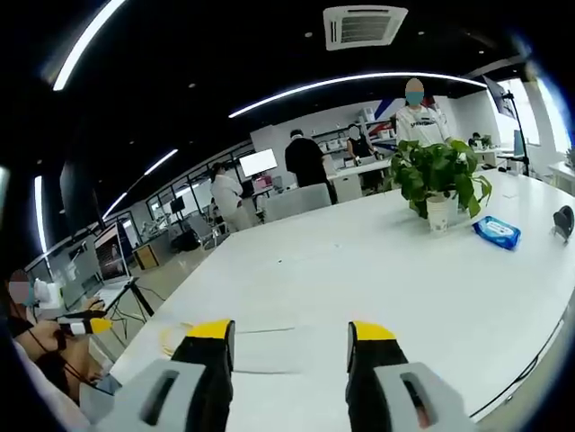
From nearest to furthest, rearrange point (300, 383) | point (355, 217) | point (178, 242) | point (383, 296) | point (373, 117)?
1. point (300, 383)
2. point (383, 296)
3. point (355, 217)
4. point (373, 117)
5. point (178, 242)

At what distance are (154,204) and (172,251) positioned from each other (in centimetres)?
174.6

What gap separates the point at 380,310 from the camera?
323 millimetres

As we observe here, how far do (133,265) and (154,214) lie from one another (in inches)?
67.41

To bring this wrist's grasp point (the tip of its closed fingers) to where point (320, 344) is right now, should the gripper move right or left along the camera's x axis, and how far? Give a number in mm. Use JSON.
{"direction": "right", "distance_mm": 45}

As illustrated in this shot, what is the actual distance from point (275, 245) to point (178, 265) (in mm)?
3250

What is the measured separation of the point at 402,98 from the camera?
2.861m

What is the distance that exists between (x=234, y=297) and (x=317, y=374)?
0.373m

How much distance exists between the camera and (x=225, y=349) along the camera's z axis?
0.254 ft

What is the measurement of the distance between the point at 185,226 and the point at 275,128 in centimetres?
330.8

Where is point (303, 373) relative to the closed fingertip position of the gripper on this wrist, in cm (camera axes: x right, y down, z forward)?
(1.1, 18.1, 12.0)

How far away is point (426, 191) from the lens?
45.2 centimetres

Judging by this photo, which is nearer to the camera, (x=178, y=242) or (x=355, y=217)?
(x=355, y=217)

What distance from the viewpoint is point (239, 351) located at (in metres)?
0.328

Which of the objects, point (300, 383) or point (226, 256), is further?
point (226, 256)

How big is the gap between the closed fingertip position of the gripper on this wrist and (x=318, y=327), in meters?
0.259

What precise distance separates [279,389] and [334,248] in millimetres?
485

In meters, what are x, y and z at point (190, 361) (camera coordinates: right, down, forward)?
(-0.045, 0.060, 0.062)

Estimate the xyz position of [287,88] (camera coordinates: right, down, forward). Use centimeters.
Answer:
(-5.1, -277.6, 295.1)

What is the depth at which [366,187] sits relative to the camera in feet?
10.206

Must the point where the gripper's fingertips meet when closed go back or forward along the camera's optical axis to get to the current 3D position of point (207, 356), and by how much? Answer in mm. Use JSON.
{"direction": "back", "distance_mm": 59}

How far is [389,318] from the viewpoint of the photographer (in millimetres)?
294

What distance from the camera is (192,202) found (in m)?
4.713

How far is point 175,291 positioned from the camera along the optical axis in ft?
2.285

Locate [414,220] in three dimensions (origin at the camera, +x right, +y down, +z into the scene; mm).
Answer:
(485, -40, 619)

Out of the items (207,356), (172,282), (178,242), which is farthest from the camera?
(178,242)

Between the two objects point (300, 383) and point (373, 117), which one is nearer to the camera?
point (300, 383)
